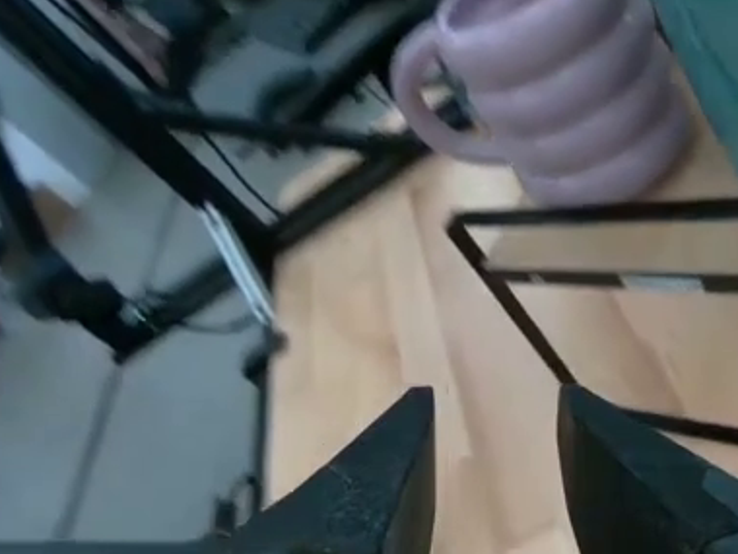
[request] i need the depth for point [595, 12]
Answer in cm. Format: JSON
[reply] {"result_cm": 23.3}
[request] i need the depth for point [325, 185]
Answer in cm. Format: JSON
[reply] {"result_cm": 83.7}
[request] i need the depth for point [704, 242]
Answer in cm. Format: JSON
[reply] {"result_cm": 22.2}
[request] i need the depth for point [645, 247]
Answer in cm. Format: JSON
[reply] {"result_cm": 24.2}
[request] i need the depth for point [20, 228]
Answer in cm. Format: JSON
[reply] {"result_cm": 77.3}
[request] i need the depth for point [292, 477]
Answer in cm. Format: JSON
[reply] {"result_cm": 54.3}
